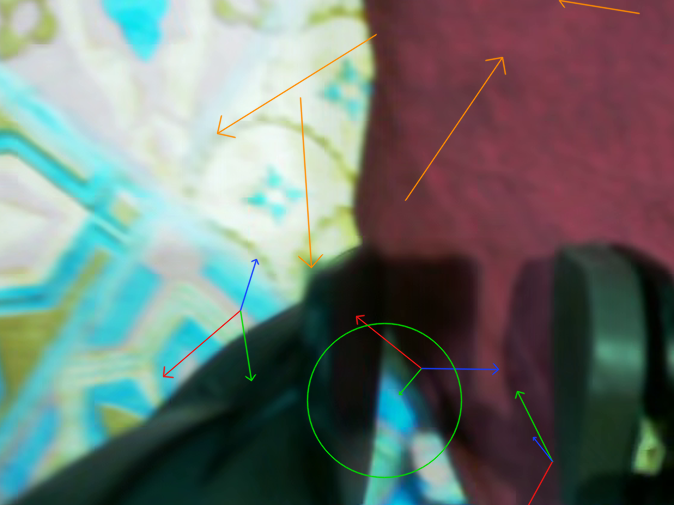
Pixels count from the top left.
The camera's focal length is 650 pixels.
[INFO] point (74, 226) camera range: 15.9 centimeters
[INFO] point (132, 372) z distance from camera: 15.7 centimeters
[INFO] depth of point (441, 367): 14.4 centimeters
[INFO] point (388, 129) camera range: 14.7 centimeters
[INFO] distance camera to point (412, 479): 14.9 centimeters
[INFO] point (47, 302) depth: 16.0 centimeters
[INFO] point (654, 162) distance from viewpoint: 13.9 centimeters
